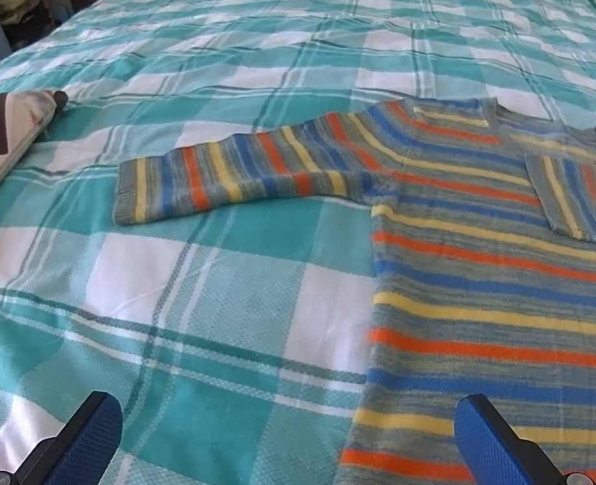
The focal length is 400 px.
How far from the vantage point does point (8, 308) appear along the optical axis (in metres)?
0.275

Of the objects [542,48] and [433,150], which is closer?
[433,150]

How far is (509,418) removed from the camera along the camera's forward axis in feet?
0.650

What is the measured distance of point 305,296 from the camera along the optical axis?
0.267 meters

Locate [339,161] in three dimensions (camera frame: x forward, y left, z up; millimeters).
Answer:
(366, -38, 75)

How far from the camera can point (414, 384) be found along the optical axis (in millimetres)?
221

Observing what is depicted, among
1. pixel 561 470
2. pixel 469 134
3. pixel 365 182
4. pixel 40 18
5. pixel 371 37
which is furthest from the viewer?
pixel 40 18

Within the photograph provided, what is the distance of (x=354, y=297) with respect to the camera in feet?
0.874

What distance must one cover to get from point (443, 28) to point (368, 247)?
0.587 metres

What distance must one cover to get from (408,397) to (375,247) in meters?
0.114

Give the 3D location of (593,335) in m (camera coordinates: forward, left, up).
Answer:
(0.224, -0.211, -0.060)

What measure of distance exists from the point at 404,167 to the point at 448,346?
17.8cm

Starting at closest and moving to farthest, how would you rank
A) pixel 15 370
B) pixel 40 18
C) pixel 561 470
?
pixel 561 470 < pixel 15 370 < pixel 40 18

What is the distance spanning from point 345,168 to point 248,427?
23.8 cm

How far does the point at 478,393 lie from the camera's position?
211 millimetres

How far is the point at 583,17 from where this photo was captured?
830 mm

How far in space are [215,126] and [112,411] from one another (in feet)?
1.188

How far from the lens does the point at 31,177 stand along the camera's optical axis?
39.5 centimetres

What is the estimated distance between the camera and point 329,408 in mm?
216

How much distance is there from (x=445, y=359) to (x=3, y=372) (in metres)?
0.301

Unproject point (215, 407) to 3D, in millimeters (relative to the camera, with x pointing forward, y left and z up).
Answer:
(218, 48, -96)

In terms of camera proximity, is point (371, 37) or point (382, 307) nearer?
point (382, 307)

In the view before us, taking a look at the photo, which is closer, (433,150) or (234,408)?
(234,408)
